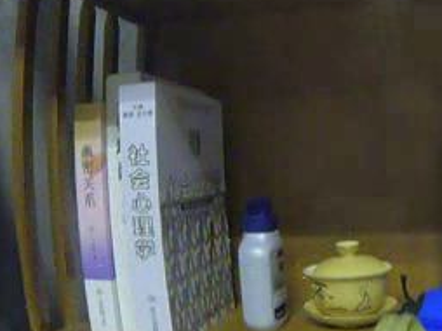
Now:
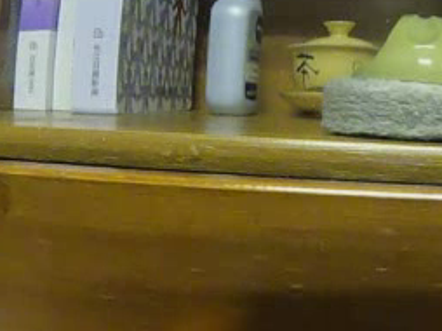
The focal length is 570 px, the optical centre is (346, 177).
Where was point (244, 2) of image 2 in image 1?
[265, 242]
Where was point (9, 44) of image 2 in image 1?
[79, 289]
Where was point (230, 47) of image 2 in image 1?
[258, 282]
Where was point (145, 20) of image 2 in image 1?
[186, 272]
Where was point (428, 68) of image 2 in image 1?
out of view
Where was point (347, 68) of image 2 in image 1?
[355, 291]
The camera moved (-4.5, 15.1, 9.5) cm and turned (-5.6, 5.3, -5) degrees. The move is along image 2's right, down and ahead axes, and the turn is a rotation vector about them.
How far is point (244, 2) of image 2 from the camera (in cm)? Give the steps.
In image 1: (265, 242)
Lens distortion: too large to triangulate
Estimated depth ≈ 38.7 cm
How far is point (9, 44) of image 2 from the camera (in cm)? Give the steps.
In image 1: (79, 289)
Lens distortion: too large to triangulate
Estimated depth ≈ 33.7 cm
